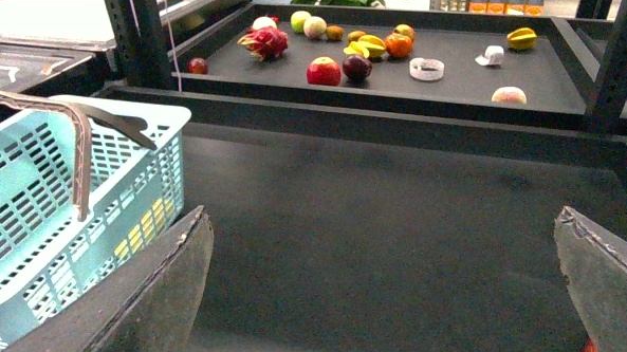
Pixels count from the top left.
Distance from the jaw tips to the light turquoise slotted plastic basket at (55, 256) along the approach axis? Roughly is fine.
0.21 m
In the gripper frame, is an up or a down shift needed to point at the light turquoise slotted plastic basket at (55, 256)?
down
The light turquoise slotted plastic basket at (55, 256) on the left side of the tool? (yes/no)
yes
